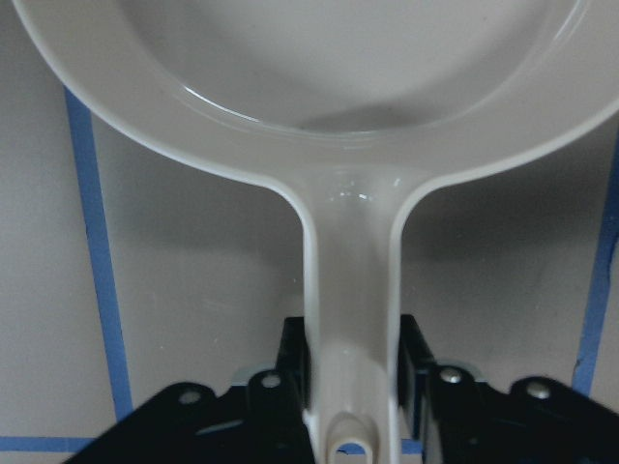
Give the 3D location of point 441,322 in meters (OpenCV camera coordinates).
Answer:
(0.061, 0.045, 0.221)

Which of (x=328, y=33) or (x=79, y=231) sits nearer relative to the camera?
(x=328, y=33)

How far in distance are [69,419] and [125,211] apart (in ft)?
0.393

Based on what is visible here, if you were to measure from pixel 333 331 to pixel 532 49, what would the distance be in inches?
5.43

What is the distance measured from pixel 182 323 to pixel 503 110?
172 millimetres

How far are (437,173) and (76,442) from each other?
0.233m

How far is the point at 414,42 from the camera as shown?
18.2cm

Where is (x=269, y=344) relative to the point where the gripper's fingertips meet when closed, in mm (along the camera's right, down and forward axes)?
(-35, 18, 65)

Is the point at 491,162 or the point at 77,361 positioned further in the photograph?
the point at 77,361

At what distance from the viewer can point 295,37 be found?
18.3cm

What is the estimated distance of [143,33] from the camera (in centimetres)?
18.0

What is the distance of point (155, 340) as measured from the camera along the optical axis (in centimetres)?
22.4

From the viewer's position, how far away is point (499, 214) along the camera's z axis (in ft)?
0.676

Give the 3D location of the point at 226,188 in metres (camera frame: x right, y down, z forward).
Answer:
(-0.041, -0.019, 0.203)

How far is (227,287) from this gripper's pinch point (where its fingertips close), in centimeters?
7.9

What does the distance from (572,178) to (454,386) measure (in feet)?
0.455

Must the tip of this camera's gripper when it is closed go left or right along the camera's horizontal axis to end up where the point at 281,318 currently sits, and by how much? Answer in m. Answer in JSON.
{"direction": "left", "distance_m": 0.029}

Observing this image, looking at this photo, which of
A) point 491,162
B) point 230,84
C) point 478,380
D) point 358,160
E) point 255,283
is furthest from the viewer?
point 255,283

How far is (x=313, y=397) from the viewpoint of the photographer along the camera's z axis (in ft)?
0.481

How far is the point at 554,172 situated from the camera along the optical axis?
0.659 feet

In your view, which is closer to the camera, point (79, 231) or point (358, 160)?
point (358, 160)

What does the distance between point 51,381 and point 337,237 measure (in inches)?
6.99

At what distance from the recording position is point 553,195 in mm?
204

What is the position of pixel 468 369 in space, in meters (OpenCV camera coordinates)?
(0.038, 0.035, 0.113)

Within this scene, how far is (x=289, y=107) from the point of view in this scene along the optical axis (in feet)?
0.630

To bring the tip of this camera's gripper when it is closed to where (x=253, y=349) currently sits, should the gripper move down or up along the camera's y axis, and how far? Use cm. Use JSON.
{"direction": "down", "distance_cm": 2.0}

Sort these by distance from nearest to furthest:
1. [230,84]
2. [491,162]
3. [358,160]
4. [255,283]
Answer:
[491,162], [358,160], [230,84], [255,283]
